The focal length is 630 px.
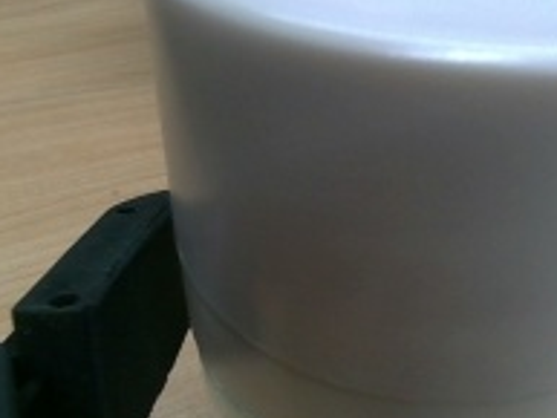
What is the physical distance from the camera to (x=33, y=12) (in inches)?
14.38

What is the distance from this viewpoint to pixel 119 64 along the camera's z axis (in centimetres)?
31.3

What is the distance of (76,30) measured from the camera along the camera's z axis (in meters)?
0.347

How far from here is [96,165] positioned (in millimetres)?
244

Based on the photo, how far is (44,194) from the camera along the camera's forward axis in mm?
230

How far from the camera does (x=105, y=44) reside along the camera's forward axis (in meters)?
0.331

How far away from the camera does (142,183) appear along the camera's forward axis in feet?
0.773

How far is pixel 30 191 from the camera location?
23.1cm

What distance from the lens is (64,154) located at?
250 millimetres
